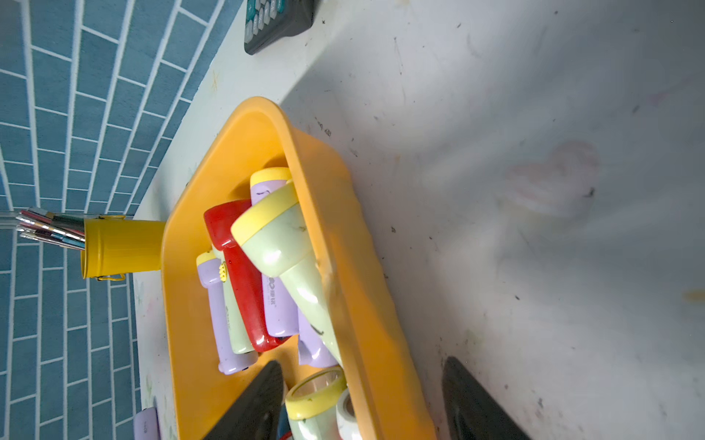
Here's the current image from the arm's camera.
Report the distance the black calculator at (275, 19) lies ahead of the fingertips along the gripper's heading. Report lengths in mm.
around 224 millimeters
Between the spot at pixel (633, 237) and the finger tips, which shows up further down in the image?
the finger tips
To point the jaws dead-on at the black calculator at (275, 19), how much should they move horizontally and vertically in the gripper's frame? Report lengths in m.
left: 0.077 meters; up: 0.147 meters
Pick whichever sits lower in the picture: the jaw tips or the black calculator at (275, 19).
the jaw tips
